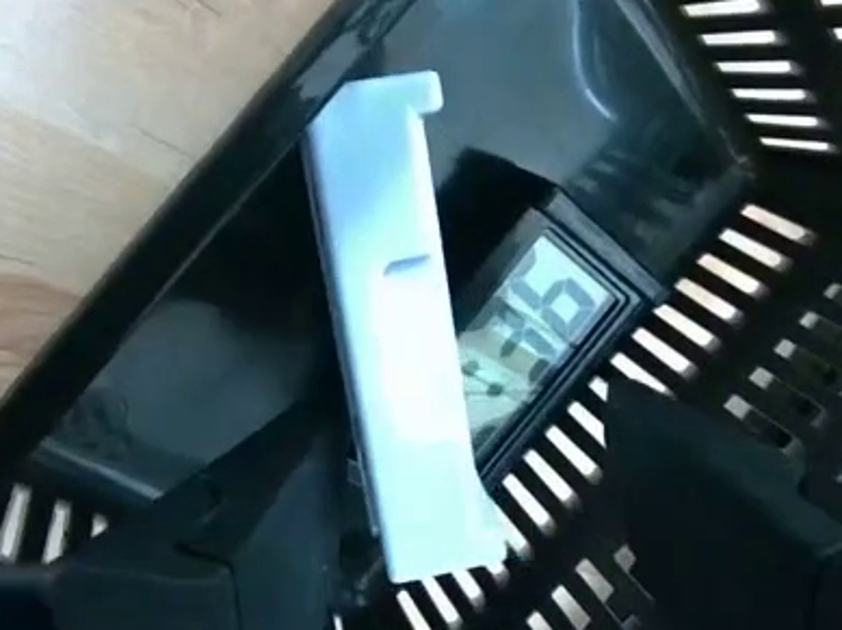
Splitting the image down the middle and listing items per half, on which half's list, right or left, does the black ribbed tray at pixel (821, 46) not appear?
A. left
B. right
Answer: A.
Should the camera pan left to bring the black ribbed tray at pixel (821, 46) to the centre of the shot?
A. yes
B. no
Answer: B.
